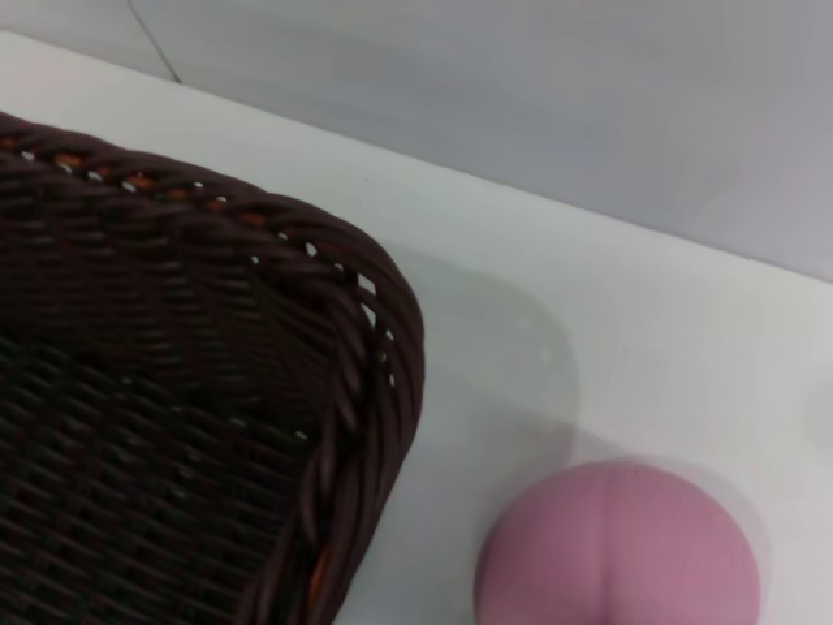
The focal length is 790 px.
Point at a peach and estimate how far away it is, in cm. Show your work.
Position in the image: (618, 551)
Edges: (486, 542), (749, 542)
Size in the image = 749 - 486 = 263 px
Real size ≈ 7.1 cm
Depth = focal length · real size / size in the image = 790 · 7.1 / 263 = 21.3 cm
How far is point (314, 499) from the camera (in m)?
0.141
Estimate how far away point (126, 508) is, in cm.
24.5
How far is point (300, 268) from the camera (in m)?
0.167
